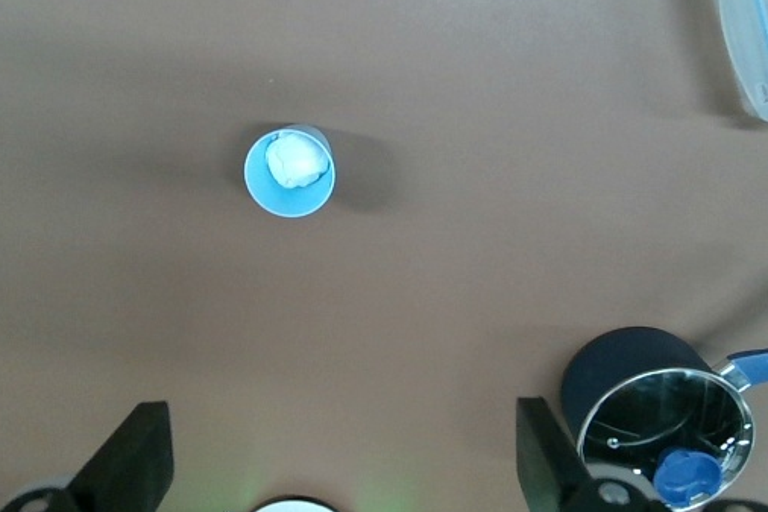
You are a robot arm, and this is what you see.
forward gap from the fingertips along the tool axis to the blue cup at (281, 201): 377 millimeters
the blue cup at (281, 201) lateral offset from the fingertips: left 80 millimeters
the blue cup at (281, 201) height off gripper centerline, wrist view: up 8 millimeters
